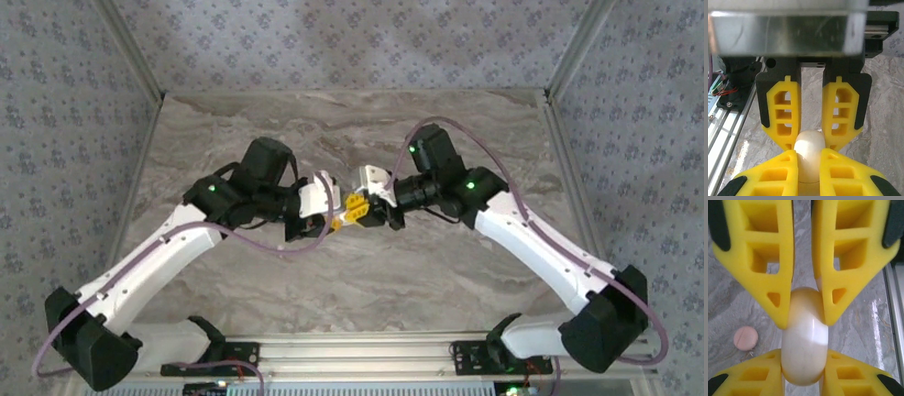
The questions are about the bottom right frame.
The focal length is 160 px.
pixel x=765, y=339 depth from viewpoint ... 33.3 centimetres
pixel x=769, y=311 depth estimate ... 6.1 centimetres
depth of pixel x=728, y=285 ... 39.5 centimetres
pixel x=727, y=354 vs pixel x=868, y=368 nearer ... pixel x=868, y=368
